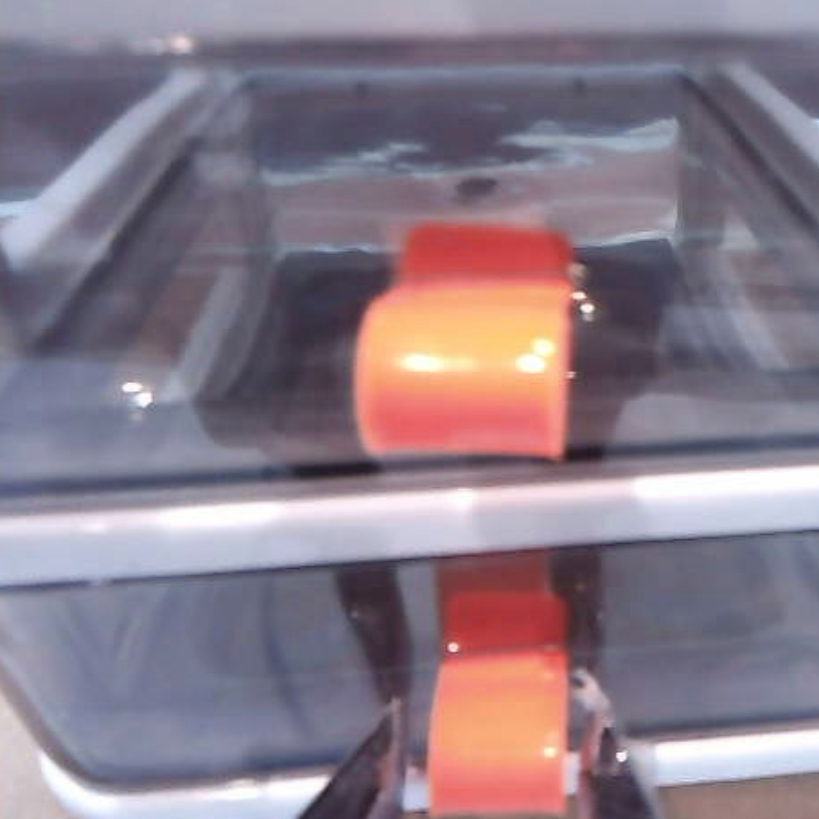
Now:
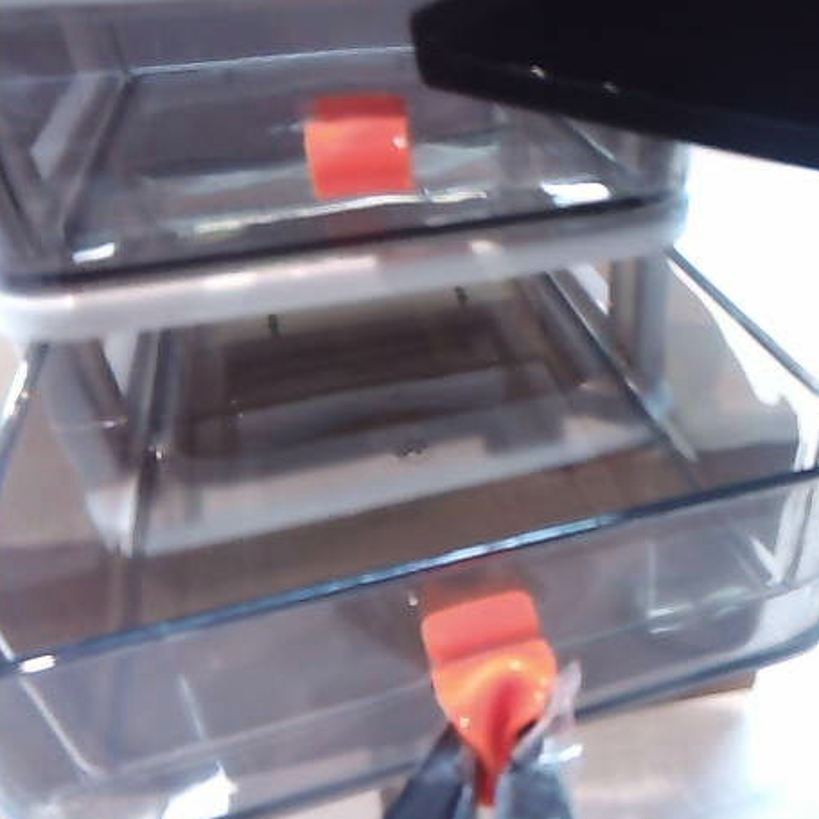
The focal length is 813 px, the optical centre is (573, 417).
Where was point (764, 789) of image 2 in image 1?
out of view
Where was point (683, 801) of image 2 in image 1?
out of view
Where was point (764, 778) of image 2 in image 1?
out of view
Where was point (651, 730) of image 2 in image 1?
out of view
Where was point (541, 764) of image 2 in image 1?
on the gripper
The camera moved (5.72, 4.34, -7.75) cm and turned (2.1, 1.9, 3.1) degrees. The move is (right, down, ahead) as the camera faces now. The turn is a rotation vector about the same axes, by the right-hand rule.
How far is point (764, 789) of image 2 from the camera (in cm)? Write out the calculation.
Same point in image 1: out of view, so can't triangulate
Estimated depth: about 22.0 cm
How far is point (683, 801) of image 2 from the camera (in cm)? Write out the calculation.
Same point in image 1: out of view, so can't triangulate
Estimated depth: about 21.7 cm
